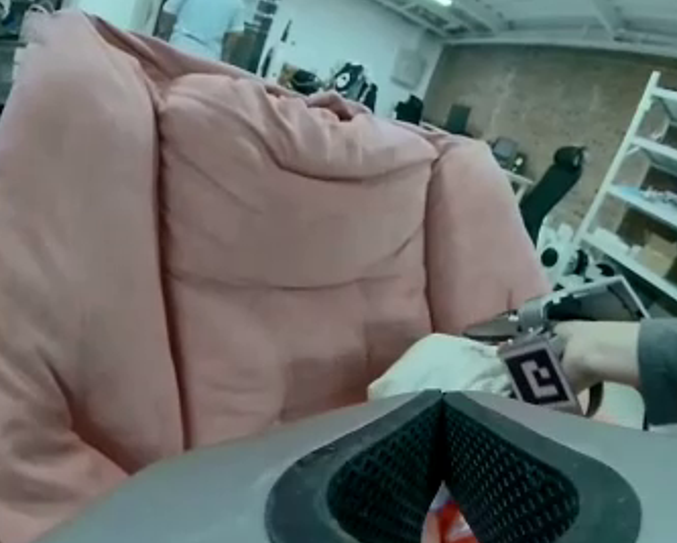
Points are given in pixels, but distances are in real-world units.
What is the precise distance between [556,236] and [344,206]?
9.371 feet

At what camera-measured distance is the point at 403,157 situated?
1.259 feet

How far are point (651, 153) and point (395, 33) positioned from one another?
4.739m

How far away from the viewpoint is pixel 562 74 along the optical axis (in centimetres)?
249.2

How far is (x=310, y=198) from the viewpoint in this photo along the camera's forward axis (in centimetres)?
33.4

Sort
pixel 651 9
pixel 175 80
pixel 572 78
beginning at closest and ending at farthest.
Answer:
pixel 175 80
pixel 651 9
pixel 572 78

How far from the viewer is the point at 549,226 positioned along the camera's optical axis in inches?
107.28

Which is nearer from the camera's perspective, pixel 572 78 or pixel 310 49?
pixel 572 78

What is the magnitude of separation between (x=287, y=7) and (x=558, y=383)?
5956 millimetres

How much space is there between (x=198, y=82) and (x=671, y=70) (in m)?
3.559

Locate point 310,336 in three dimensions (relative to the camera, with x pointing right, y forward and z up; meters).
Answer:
(-0.034, 0.367, -0.075)

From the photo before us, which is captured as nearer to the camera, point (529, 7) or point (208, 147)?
point (208, 147)

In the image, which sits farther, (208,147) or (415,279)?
(415,279)

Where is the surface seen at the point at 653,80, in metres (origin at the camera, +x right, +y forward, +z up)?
(2.155, 1.180, 1.390)

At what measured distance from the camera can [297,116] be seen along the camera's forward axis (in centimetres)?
31.1

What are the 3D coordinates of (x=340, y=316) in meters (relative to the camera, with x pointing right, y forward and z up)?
(0.002, 0.388, -0.055)

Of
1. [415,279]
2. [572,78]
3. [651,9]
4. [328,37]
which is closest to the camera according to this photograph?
[415,279]

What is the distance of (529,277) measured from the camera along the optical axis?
15.43 inches

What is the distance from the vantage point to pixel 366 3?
13.588 ft

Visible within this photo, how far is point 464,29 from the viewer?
13.021 ft

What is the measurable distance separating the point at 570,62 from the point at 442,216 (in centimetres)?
386.6

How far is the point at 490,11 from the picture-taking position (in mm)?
3125

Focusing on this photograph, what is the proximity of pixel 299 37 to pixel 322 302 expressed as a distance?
18.428 ft
